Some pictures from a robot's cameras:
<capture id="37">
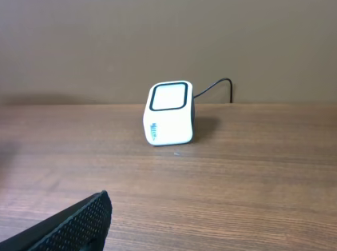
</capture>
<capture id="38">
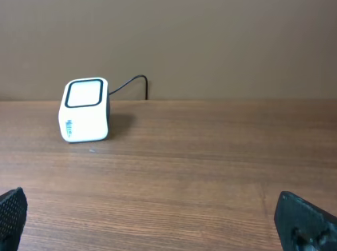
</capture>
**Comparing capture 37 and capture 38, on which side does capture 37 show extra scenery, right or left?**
Left

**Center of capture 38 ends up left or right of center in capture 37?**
Right

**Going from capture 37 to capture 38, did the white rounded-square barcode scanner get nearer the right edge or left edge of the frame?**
Left edge

